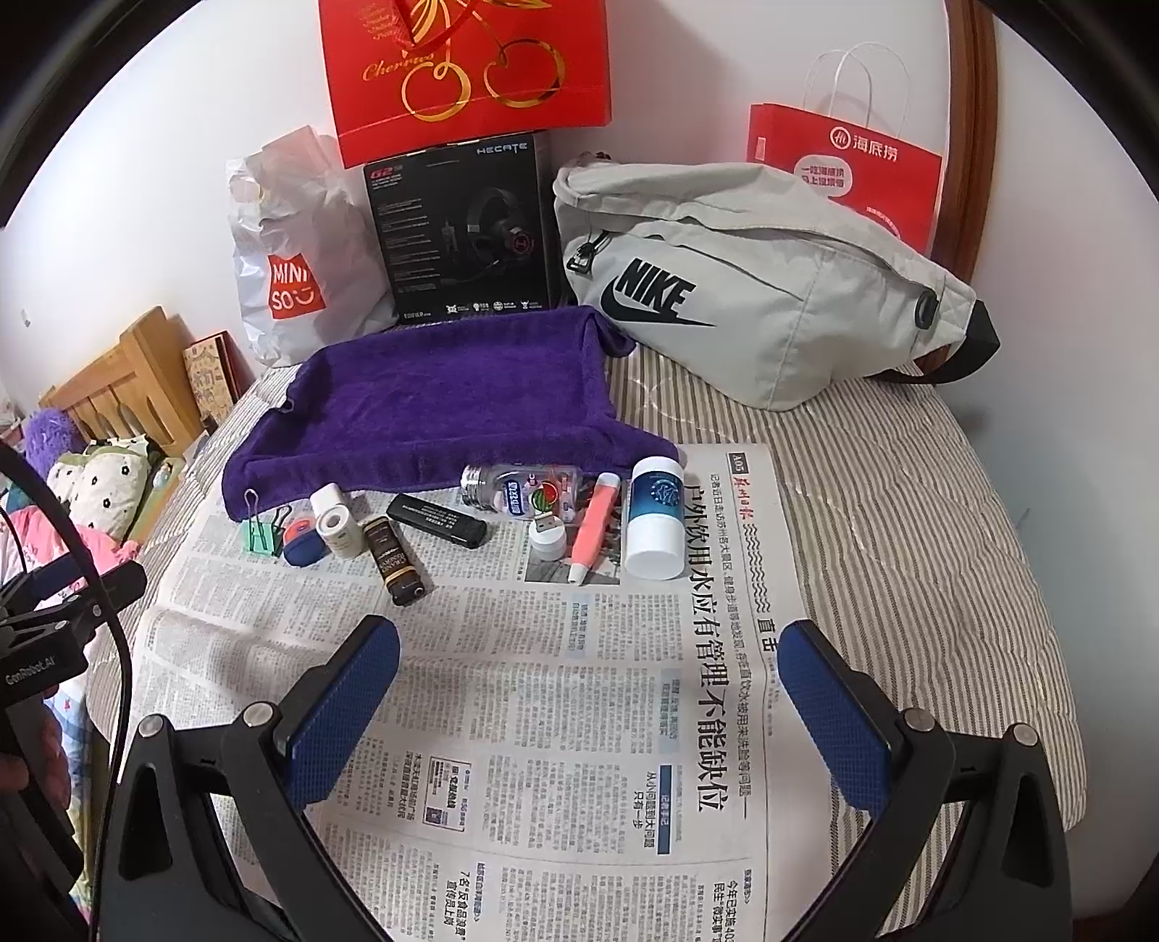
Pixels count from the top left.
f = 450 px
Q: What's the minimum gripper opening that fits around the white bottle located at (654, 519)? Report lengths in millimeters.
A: 35 millimeters.
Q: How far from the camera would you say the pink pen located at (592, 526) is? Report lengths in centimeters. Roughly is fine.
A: 29 centimeters.
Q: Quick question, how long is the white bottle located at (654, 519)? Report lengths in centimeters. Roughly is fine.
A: 8 centimeters.
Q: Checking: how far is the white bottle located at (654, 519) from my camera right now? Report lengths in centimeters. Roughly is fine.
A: 26 centimeters.
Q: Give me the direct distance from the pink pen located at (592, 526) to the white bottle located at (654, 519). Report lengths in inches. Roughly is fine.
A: 2 inches.
